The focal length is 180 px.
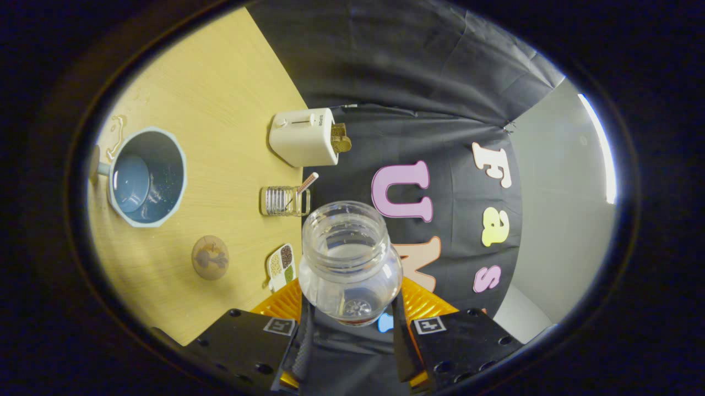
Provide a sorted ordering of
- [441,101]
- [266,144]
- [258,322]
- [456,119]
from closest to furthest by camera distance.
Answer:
1. [258,322]
2. [266,144]
3. [441,101]
4. [456,119]

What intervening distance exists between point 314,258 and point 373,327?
0.90 m

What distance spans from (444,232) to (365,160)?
55.8cm

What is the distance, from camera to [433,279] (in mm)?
764

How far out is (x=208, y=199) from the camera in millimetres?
230

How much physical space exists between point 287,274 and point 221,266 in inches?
9.91

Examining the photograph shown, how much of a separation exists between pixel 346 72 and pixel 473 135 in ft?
2.73

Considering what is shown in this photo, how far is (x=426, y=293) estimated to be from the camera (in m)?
0.10

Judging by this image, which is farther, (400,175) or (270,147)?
(400,175)

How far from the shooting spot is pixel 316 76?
574mm

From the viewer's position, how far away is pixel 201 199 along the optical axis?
0.21 meters

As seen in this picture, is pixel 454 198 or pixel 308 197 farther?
pixel 454 198

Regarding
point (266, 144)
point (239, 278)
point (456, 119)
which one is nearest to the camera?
point (239, 278)

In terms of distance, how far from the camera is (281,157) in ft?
1.61

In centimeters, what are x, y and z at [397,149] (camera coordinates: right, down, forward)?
(21.0, -32.0, 86.8)

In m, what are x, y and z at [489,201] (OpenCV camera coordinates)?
(0.737, -0.022, 0.810)

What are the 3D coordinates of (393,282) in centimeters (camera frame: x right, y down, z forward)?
(2.2, 5.3, 9.6)

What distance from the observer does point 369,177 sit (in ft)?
2.81

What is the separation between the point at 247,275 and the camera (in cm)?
30.5

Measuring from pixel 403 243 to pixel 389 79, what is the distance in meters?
0.87

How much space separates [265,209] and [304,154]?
0.706 ft

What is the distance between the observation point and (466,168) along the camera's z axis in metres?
0.84

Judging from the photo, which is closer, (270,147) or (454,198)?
(270,147)
